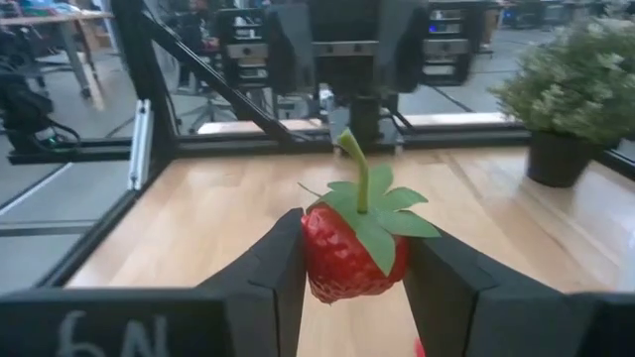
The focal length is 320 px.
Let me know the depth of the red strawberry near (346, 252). Estimated at 0.08m.
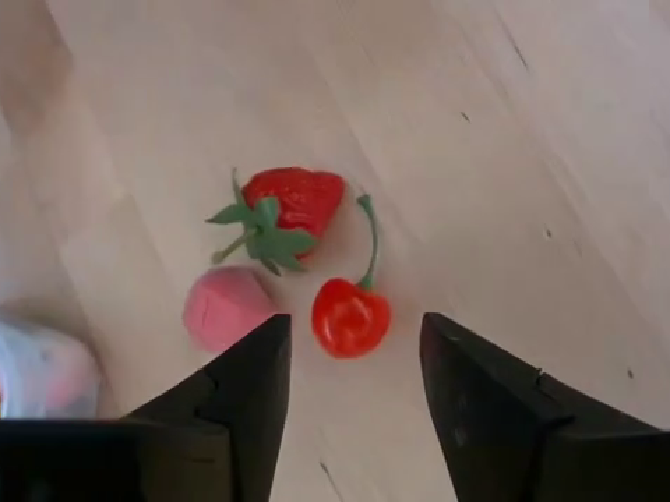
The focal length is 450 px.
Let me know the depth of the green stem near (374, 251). Estimated at 0.16m.
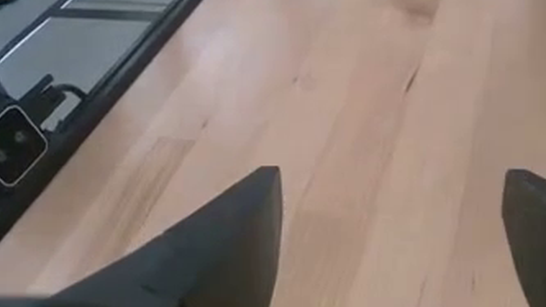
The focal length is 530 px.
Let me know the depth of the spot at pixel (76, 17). Estimated at 2.49m.
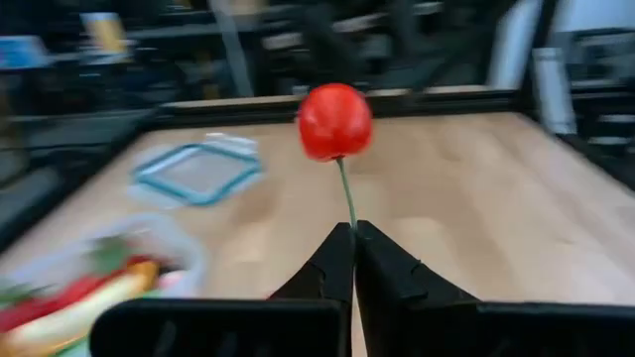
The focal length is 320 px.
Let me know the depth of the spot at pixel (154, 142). Estimated at 0.58m.
